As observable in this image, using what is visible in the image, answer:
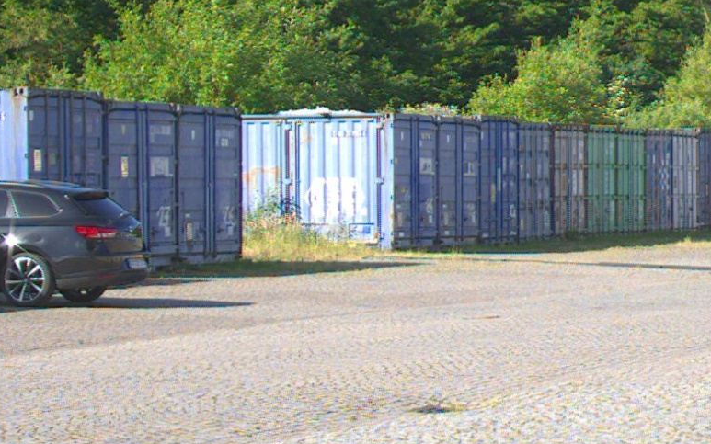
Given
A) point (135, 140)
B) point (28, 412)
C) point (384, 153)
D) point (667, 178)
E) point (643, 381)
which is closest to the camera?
point (28, 412)

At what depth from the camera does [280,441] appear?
750 inches

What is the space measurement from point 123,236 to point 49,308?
125cm

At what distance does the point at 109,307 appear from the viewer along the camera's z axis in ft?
119

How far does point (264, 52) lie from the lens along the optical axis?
69825 millimetres

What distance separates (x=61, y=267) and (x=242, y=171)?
14371 mm

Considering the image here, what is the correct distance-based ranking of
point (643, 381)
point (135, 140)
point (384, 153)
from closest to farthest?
1. point (643, 381)
2. point (135, 140)
3. point (384, 153)

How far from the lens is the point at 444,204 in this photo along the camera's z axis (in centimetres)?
5957

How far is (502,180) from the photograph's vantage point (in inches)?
2469

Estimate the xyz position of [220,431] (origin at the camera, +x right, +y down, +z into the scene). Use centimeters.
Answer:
(-82, 126, 1924)

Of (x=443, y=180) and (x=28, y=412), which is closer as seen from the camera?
(x=28, y=412)

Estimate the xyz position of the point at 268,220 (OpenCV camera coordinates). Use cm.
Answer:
(-143, -4, 5166)

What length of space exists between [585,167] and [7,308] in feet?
110

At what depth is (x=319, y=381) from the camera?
76.7 ft

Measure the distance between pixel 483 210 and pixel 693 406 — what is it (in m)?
41.0

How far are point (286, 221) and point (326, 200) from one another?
42.9 inches

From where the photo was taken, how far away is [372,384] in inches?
917

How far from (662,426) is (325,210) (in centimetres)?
4009

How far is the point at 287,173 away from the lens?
59378 millimetres

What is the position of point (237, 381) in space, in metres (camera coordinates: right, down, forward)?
(-0.86, 1.17, 23.23)

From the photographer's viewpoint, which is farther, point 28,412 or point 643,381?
point 643,381

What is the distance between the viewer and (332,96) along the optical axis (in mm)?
69890
